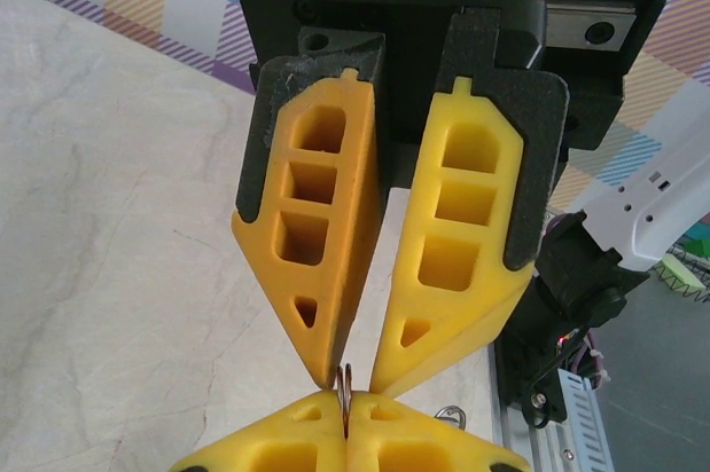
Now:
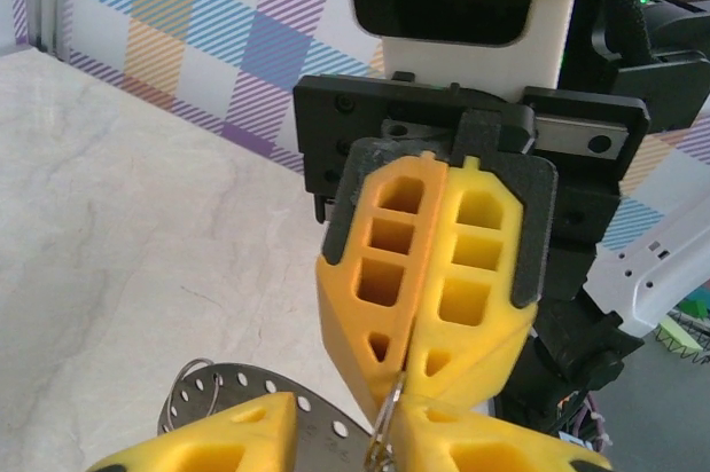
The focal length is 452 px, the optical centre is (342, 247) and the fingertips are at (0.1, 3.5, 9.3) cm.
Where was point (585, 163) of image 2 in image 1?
[580, 57]
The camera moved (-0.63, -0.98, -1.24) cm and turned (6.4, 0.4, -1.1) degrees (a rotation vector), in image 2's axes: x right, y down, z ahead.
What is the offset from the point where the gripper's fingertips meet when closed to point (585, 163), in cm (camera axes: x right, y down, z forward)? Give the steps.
Same point in image 1: (580, 57)
Lens distortion: small
Corrected for the turn = (580, 57) rotated by (-6.4, -0.4, 1.1) degrees = (570, 119)
Parallax in y = 119 - 163 = -44 px
Pixels from centre = 119 - 247 = -128 px
Depth = (focal length × move down - pixels from centre × move ahead) / parallax = (452 × (-0.98) - (-128) × (-1.24)) / (-44) = (-442.96 - 158.72) / (-44) = -601.68 / (-44) = 13.7 cm
Right of the camera = (x - centre x) × depth / focal length = (585 - 342) × 13.7 / 452 = 7.4 cm
Down from the camera = (y - centre y) × depth / focal length = (163 - 247) × 13.7 / 452 = -2.5 cm
From the fingertips = (right, down, depth) - fingertips = (7.4, -2.5, 13.7) - (0.1, 3.5, 9.3) = (7.3, -6.0, 4.4) cm
Is that point where the fingertips would close? no
